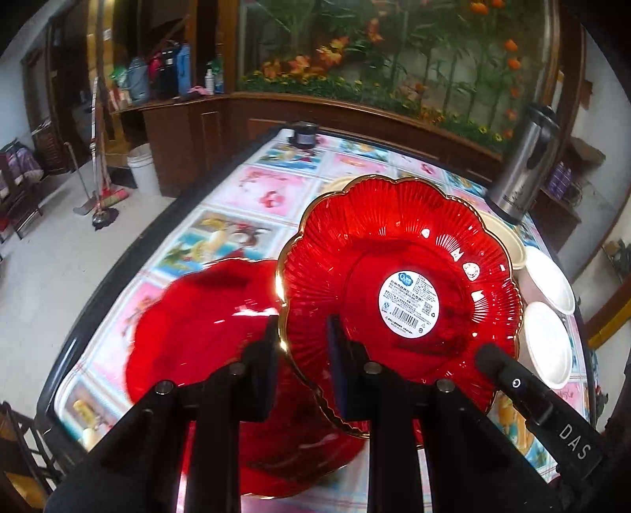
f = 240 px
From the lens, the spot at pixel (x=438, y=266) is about 15.4 cm away.
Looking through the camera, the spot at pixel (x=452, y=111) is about 95.8 cm away.
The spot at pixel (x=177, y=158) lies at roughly 134.7 cm from the camera.
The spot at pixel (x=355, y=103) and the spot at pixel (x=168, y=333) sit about 131.1 cm from each other.
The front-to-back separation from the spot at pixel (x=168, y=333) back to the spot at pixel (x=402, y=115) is 86.0 cm.
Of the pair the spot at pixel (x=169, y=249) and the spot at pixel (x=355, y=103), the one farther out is the spot at pixel (x=355, y=103).
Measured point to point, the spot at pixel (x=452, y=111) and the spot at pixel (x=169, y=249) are 143.5 cm apart.
